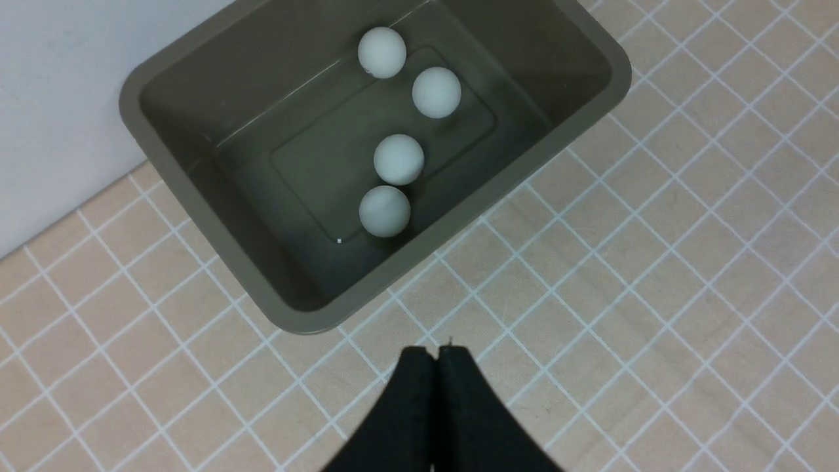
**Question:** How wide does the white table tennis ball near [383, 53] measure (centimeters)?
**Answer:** 3.8 cm

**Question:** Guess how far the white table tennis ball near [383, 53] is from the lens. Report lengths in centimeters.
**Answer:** 46.6 cm

